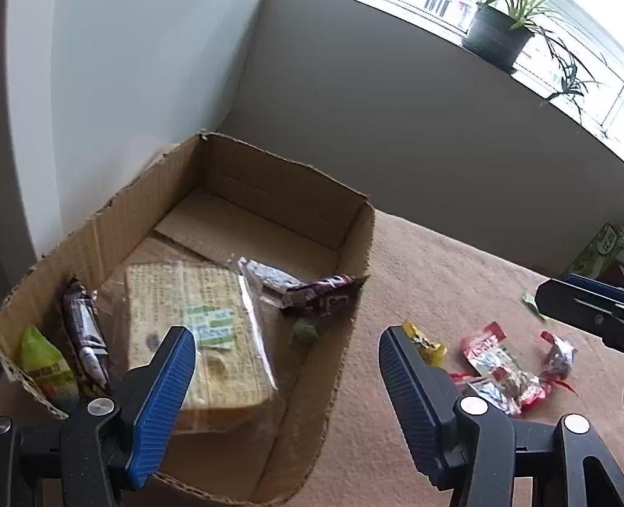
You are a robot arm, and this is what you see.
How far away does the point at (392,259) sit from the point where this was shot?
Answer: 36.3cm
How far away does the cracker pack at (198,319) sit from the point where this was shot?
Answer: 20.2cm
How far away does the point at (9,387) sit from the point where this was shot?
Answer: 16.0cm
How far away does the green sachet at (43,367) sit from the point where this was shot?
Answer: 15.2cm
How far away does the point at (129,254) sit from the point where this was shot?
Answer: 25.7cm
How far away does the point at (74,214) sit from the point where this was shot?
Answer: 23.0cm
